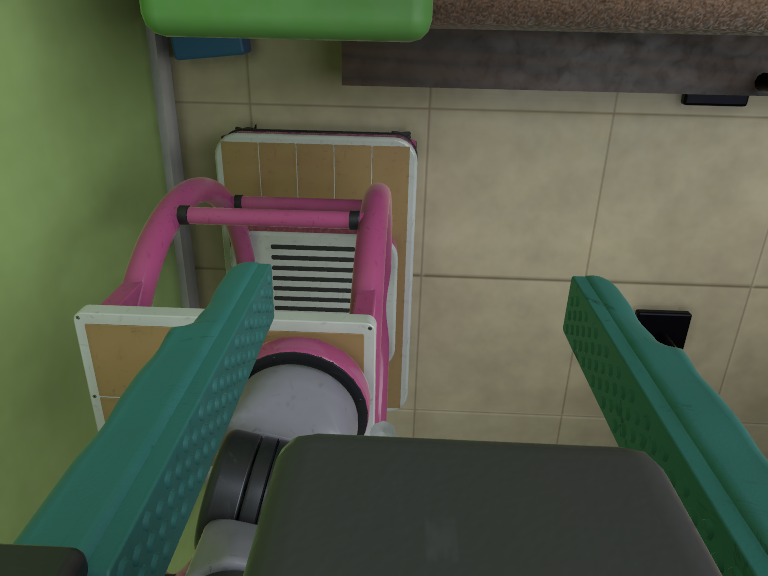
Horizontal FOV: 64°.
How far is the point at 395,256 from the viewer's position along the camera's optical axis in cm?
149.8

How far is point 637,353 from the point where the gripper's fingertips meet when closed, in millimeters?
61

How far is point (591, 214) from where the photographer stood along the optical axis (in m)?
1.709

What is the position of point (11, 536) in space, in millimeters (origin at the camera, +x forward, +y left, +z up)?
(1027, 627, -418)

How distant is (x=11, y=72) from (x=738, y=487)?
3.840ft

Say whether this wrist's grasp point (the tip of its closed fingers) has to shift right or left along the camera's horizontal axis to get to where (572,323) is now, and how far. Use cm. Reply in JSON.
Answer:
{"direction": "right", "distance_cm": 4.0}

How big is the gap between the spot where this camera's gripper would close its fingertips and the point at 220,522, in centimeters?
46.2

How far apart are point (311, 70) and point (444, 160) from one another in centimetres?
42.1

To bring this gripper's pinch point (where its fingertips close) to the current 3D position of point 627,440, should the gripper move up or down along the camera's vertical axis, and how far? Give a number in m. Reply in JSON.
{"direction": "down", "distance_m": 0.028}

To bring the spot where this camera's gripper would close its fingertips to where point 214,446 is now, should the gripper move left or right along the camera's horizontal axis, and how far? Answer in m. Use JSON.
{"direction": "left", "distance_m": 0.042}

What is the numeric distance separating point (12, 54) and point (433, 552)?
1.190 m

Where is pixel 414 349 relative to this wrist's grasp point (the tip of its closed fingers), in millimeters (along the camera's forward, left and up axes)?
(1747, -86, -191)

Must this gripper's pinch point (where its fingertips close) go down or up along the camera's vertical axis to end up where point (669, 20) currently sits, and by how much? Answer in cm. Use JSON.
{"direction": "up", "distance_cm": 45.2}

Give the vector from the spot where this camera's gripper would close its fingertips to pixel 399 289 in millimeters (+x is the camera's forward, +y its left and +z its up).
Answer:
(1451, -31, -2)

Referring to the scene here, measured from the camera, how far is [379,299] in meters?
0.878

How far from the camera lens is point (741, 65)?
132.9 cm

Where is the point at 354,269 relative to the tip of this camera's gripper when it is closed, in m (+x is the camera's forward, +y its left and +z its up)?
(0.739, 0.054, 0.030)

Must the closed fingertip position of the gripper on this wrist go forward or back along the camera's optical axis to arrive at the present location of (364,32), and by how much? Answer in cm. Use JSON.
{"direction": "forward", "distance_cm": 65.2}

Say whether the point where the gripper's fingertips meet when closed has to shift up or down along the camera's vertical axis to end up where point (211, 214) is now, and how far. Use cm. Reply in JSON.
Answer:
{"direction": "up", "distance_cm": 12.1}

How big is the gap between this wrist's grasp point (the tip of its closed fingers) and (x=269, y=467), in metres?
0.466
